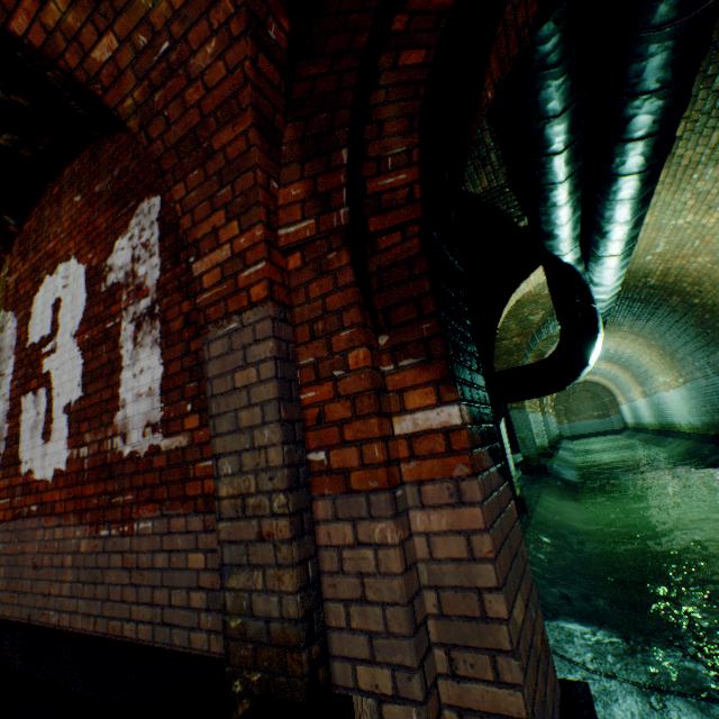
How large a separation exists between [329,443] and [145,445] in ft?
4.90

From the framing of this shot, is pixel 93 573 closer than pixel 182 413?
No

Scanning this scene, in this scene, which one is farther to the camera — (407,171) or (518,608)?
(407,171)

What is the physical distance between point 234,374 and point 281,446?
43 cm

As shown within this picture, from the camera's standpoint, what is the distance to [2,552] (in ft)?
10.2

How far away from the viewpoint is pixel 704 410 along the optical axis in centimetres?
1088

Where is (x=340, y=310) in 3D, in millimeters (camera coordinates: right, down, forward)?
(-80, -210, 1546)

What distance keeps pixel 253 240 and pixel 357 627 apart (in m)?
1.66

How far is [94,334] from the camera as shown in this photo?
2844mm

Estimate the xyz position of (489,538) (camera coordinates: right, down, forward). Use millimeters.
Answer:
(459, 633, 1271)

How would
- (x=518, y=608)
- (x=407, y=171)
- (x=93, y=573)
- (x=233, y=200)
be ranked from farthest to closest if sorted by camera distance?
(x=93, y=573) > (x=233, y=200) > (x=407, y=171) > (x=518, y=608)

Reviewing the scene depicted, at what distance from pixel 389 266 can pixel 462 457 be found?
0.88 m

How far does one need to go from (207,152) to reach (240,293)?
2.62 feet

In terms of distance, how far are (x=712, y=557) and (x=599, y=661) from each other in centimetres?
303

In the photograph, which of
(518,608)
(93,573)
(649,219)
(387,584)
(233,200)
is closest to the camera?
(387,584)

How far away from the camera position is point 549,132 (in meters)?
3.24

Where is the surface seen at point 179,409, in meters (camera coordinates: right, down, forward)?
(-1.09, 0.30, 2.17)

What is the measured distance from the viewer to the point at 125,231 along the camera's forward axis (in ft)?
9.32

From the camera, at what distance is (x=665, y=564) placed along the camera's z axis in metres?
4.13

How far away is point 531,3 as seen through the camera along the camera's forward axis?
199cm

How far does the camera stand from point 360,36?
171cm

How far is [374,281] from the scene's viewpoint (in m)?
1.67

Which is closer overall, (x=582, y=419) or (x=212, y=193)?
(x=212, y=193)
